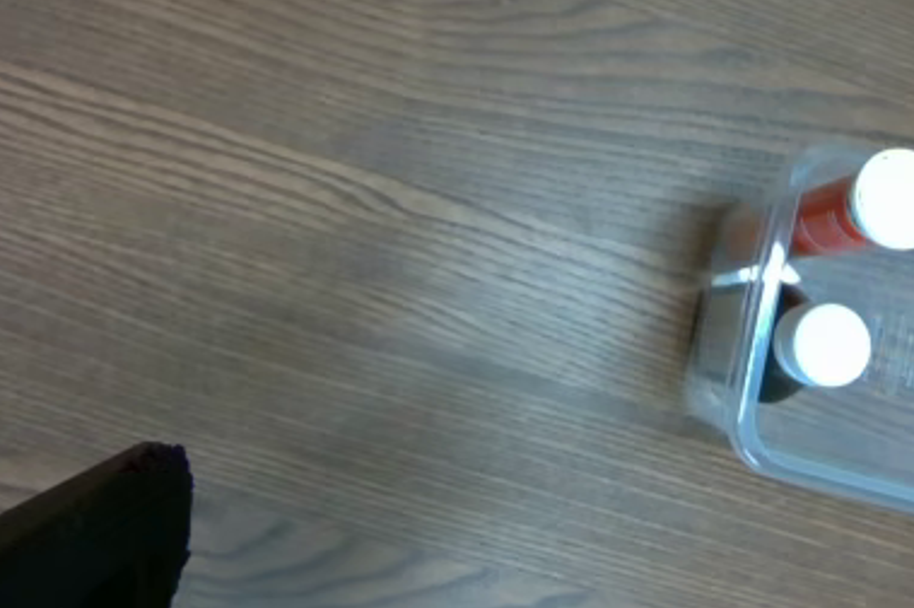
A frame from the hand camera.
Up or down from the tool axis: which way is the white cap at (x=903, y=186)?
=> Down
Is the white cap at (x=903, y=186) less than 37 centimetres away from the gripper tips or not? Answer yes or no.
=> Yes
